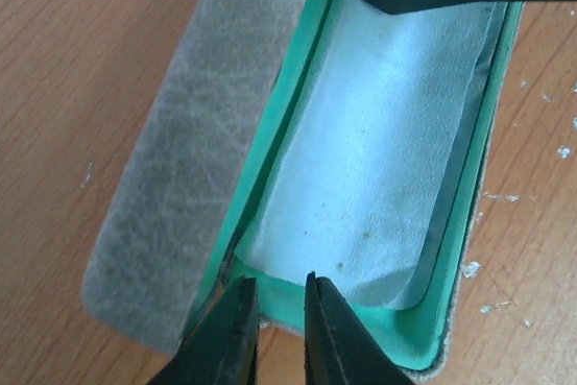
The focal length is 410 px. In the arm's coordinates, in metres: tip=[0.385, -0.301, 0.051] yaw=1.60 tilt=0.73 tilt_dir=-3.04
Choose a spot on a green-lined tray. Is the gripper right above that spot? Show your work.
Green-lined tray: at (289, 111)
Where the gripper would land: (286, 298)
Offset right in the image ≈ 0.001 m
Offset up in the image ≈ 0.061 m
Image right, in the arm's axes = (cos(yaw), sin(yaw)) = (cos(1.60), sin(1.60)) = (-0.029, 1.000)
Image up, in the arm's axes = (-sin(yaw), cos(yaw)) = (-1.000, -0.029)
Move = offset right * image right + offset up * image up = 0.001 * (-0.029, 1.000) + 0.061 * (-1.000, -0.029) = (-0.061, -0.001) m
Target = tip + move = (0.385, -0.301) + (-0.061, -0.001) = (0.324, -0.302) m
Distance to move = sqrt((-0.061)^2 + (-0.001)^2) = 0.061 m
Lined up (within 0.02 m)? 0.061 >= 0.02, so no
